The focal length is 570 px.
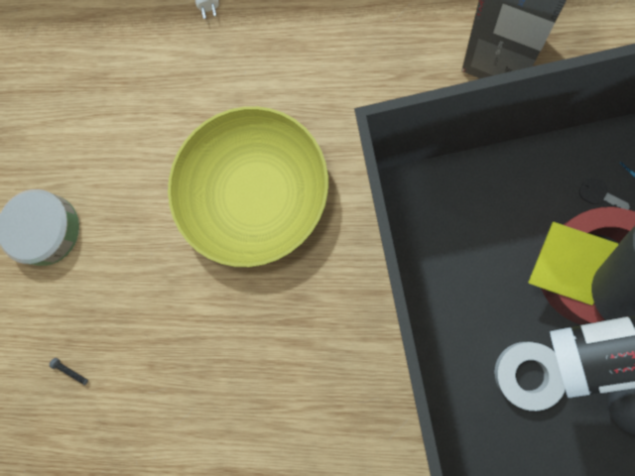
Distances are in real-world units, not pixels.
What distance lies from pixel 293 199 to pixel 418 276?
6.27 inches

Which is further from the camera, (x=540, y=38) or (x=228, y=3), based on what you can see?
(x=228, y=3)

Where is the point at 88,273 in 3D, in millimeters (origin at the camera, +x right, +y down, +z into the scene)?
(-263, 41, 655)

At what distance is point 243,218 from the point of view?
635 millimetres

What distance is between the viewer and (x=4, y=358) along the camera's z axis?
0.65 m

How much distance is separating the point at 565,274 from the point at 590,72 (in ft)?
0.59

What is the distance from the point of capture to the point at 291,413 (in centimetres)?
60.0

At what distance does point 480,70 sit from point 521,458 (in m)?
0.40

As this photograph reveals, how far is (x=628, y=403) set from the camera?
0.51m

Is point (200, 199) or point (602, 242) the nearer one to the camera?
point (602, 242)

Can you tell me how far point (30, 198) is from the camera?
64.0 cm

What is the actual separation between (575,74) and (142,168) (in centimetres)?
46.4

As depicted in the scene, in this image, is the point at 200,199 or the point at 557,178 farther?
the point at 200,199

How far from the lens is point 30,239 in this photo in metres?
0.63

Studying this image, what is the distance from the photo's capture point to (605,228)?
54.6 cm

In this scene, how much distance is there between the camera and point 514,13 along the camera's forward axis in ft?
1.59

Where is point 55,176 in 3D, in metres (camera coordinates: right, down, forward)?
(-0.313, -0.074, 0.679)
